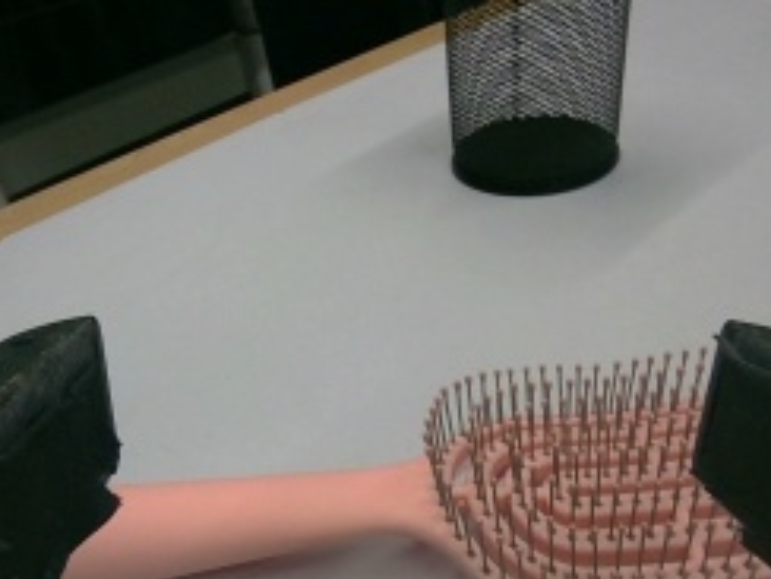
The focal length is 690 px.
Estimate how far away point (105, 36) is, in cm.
160.8
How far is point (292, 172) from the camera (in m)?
0.392
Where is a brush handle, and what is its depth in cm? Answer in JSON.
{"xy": [191, 529], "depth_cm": 17.5}
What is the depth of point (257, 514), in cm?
17.5
